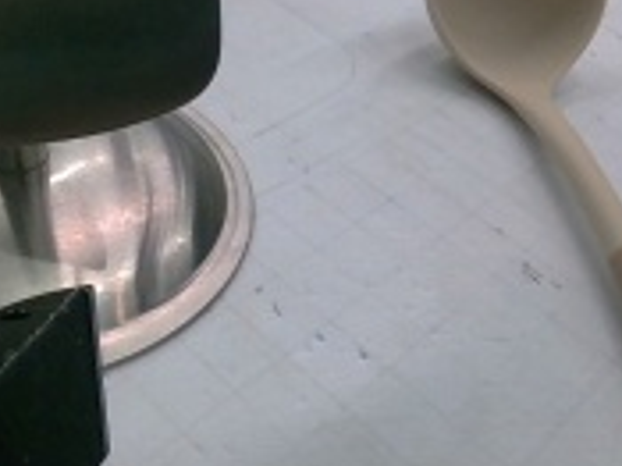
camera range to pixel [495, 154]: 12.2 inches
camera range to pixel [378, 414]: 8.5 inches
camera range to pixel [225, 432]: 8.1 inches
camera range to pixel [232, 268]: 9.6 inches
